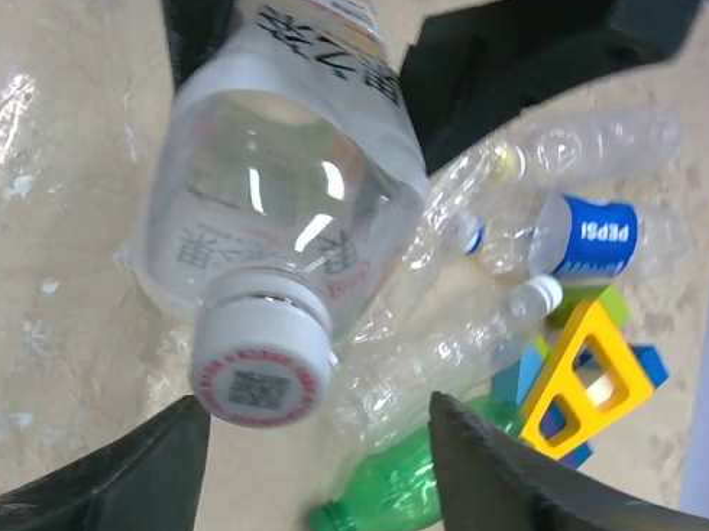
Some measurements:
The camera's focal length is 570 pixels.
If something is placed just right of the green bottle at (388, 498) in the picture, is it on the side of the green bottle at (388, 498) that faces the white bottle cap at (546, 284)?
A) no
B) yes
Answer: B) yes
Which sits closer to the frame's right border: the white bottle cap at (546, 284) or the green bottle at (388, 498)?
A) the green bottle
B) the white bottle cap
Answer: B) the white bottle cap
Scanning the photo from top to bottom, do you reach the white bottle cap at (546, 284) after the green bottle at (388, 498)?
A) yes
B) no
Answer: B) no
